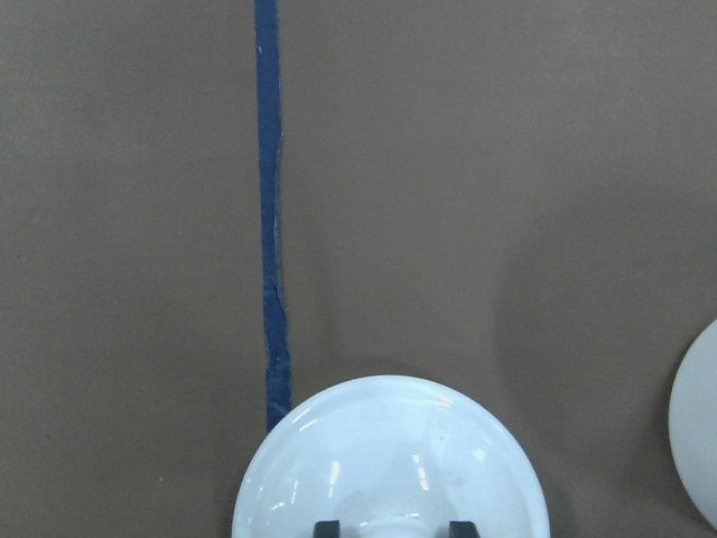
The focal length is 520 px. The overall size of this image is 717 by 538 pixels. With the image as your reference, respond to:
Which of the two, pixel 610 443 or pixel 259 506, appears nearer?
pixel 259 506

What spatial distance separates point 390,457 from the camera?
0.180 meters

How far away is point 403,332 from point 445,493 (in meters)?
0.058

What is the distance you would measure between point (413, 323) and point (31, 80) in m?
0.183

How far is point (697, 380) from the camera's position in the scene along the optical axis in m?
0.194

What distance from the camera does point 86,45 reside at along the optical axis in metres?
0.212

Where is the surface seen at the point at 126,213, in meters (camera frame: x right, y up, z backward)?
(-0.092, 0.023, -0.205)

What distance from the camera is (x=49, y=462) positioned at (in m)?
0.197

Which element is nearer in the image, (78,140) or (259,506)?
(259,506)

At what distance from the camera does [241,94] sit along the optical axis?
0.210m

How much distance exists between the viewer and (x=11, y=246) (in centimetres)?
20.5

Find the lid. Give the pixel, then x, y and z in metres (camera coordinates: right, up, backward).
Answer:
(392, 460), at (0.012, -0.065, -0.180)

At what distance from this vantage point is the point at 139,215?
0.205 meters

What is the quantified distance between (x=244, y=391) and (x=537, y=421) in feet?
0.365

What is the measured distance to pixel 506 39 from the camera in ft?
0.696

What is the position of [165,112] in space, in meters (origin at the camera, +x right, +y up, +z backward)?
(-0.078, 0.064, -0.209)

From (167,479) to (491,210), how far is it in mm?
161

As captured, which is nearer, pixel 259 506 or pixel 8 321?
pixel 259 506
